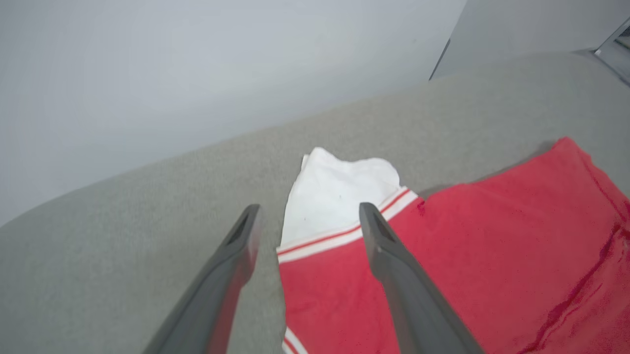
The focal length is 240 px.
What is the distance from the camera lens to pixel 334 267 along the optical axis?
245 mm

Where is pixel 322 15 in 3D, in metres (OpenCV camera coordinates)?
(0.009, -0.296, 0.409)

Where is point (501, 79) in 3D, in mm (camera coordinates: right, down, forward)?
(321, -187, 408)

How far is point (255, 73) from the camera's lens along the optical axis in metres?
0.455

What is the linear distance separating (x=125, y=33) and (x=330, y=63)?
1.146 ft

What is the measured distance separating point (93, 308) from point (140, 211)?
0.109 m

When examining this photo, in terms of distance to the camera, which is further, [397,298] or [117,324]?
[117,324]

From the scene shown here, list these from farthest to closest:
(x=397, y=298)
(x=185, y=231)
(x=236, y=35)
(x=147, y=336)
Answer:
(x=236, y=35)
(x=185, y=231)
(x=147, y=336)
(x=397, y=298)

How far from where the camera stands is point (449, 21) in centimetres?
51.9

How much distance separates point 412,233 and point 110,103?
1.682 ft

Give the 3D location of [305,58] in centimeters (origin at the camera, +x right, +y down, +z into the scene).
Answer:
(-2.1, -25.3, 46.8)

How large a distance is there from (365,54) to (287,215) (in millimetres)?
423

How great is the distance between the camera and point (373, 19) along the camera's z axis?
1.478 feet

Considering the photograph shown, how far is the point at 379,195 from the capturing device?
0.278 m

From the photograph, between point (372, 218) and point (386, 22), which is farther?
point (386, 22)

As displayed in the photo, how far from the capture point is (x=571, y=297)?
0.752ft

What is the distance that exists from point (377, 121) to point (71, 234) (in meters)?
0.421

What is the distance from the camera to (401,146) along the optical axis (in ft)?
1.063

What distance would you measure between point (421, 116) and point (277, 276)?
299 mm

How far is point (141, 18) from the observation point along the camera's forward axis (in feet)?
1.036

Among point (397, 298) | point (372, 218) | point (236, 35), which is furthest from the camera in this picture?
point (236, 35)

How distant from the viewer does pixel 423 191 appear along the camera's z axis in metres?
0.288
